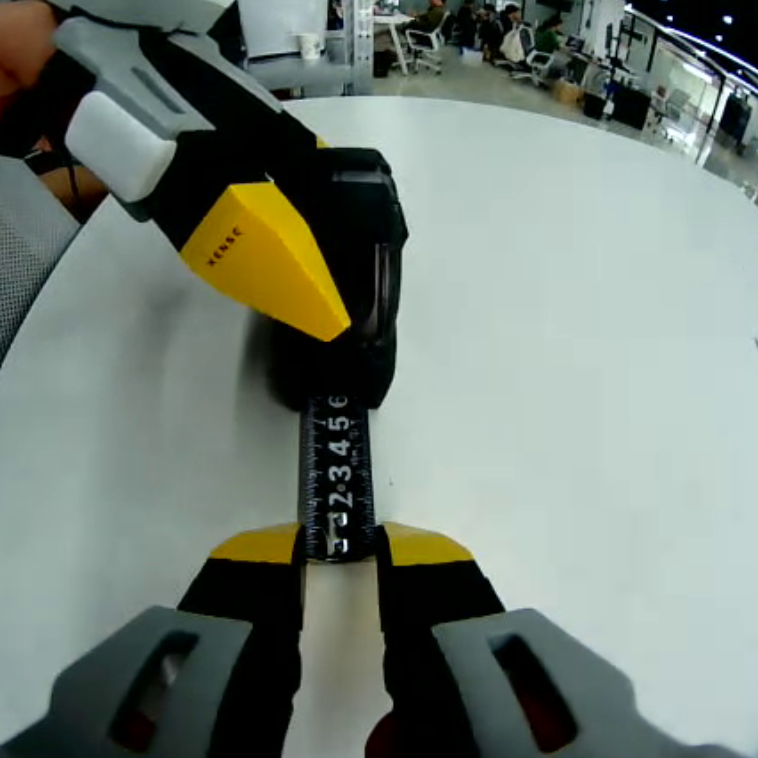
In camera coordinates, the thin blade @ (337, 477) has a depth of 120 mm.
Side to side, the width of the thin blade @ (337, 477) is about 23 mm.
